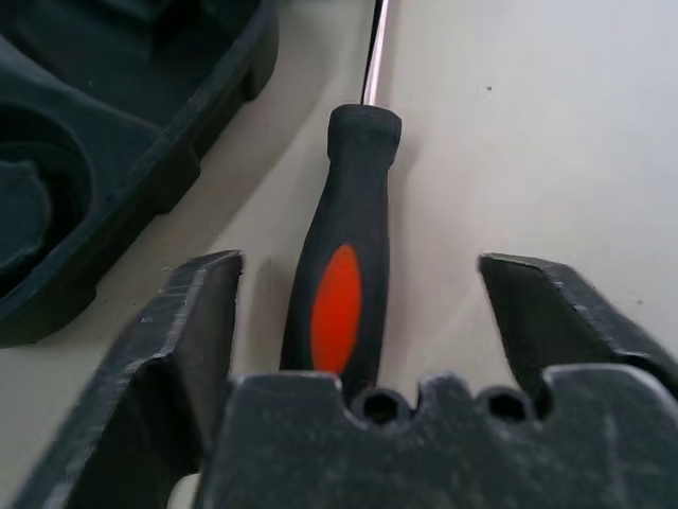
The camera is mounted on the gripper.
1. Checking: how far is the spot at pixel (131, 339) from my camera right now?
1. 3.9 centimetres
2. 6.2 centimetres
2
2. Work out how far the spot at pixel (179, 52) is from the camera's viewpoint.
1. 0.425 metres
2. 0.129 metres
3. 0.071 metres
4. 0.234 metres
2
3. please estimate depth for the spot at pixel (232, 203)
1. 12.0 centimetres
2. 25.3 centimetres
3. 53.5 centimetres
1
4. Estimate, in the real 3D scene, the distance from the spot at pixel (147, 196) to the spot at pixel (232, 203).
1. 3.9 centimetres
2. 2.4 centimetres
2
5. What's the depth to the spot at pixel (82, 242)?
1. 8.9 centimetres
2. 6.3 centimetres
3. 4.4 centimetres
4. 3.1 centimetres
1
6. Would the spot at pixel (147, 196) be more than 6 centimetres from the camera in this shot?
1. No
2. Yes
2
